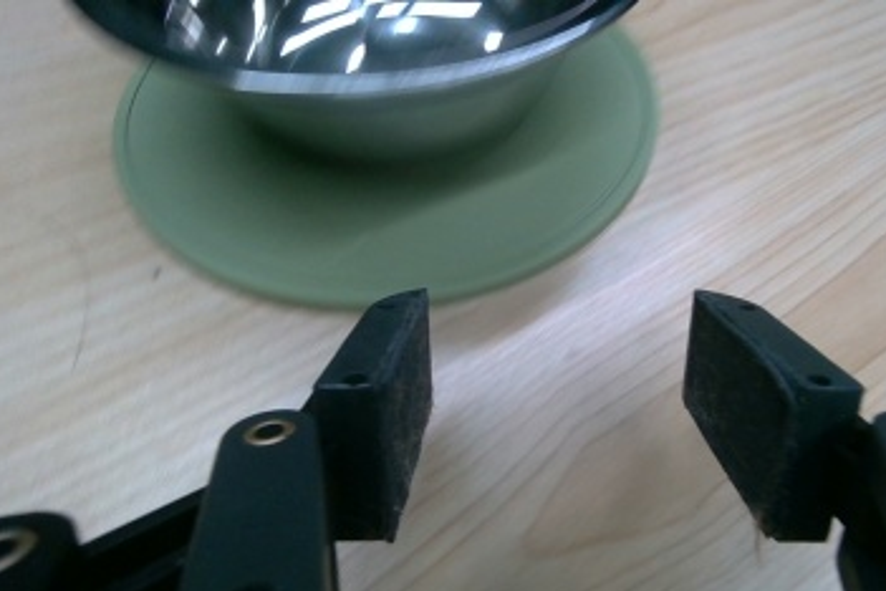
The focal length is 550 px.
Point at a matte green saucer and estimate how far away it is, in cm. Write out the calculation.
Position in the image: (321, 233)
Edge pixels: (129, 196), (650, 156)
Span in the image = √((650 - 129)² + (196 - 156)²) = 523 px
Physical span ≈ 14.0 cm
Depth = focal length · physical span / span in the image = 550 · 14.0 / 523 = 14.7 cm
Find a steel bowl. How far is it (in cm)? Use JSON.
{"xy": [379, 79], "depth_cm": 9.4}
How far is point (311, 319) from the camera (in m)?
0.13
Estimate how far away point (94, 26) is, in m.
0.10
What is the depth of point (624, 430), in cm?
11.5
